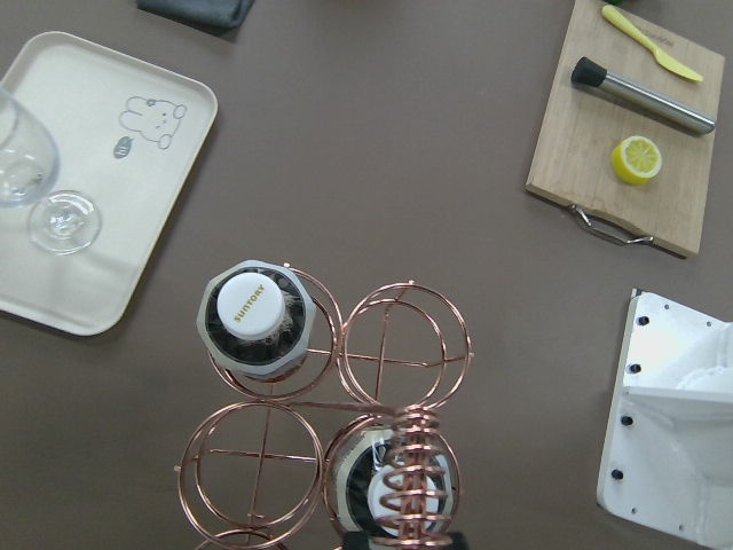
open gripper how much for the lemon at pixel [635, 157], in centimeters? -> 6.6
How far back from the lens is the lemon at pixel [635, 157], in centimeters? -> 67.7
